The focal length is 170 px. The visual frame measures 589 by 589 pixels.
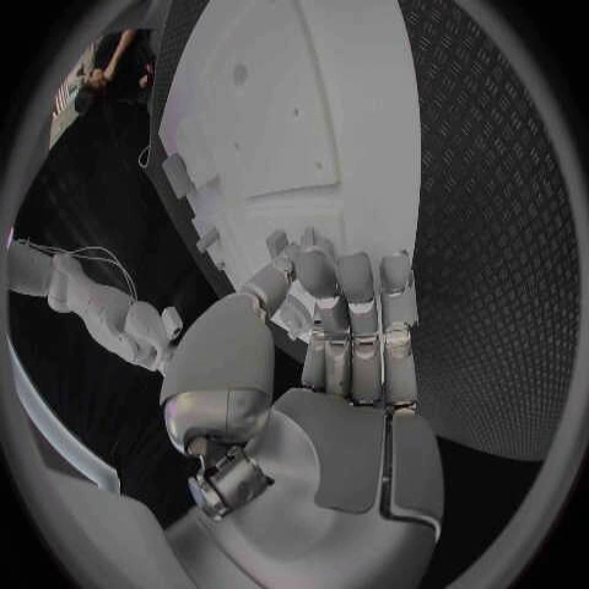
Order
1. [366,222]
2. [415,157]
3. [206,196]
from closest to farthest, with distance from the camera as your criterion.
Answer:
[415,157]
[366,222]
[206,196]

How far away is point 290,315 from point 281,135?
7.02 inches

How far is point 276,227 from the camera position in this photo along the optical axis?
15.3 cm

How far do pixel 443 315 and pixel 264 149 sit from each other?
17.5 centimetres

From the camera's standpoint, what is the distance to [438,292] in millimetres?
97

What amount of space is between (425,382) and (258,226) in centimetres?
24.6

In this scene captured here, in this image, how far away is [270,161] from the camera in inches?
4.38

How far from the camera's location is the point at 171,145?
193 mm

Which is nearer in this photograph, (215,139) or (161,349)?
(215,139)

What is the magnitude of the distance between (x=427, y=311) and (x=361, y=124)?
11.9 centimetres

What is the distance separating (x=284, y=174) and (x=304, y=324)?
0.160 m

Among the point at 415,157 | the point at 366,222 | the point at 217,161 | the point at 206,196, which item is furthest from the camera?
the point at 206,196

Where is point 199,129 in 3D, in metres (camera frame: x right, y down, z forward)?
(-0.110, -0.150, 0.133)

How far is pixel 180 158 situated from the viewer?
194 mm

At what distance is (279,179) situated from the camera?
117mm

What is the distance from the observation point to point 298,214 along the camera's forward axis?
126 millimetres

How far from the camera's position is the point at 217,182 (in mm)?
180

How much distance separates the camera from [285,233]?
5.82 inches

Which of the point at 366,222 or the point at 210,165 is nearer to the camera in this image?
the point at 366,222

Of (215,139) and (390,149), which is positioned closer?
(390,149)

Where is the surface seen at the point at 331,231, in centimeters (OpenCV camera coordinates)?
(2.5, -3.7, 11.7)

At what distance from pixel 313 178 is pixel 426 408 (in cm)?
28.4

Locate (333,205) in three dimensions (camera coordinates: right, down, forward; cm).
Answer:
(2.6, -5.2, 11.2)
